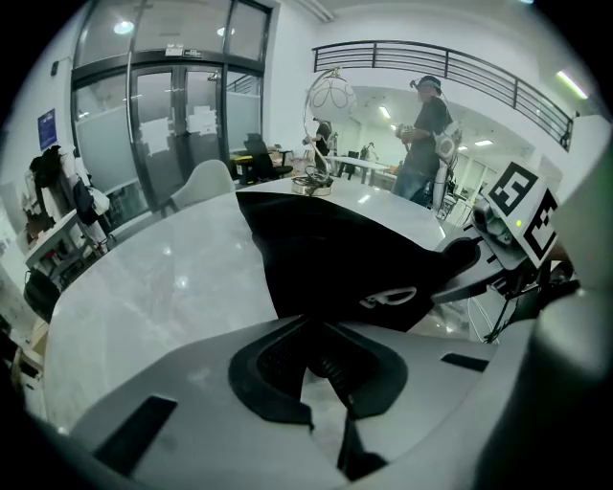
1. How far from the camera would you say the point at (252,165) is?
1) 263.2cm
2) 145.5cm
1
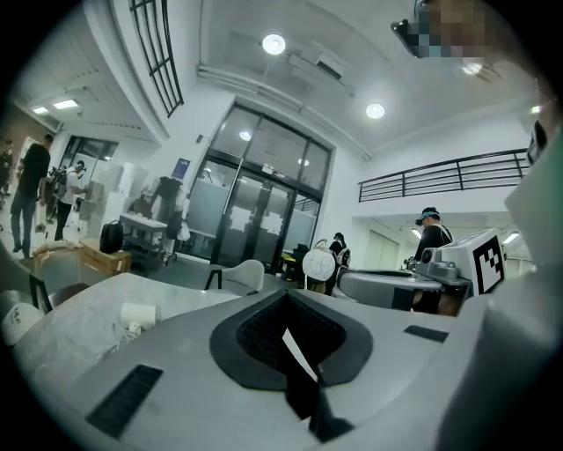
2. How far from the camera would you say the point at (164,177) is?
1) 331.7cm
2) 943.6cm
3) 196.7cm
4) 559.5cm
3
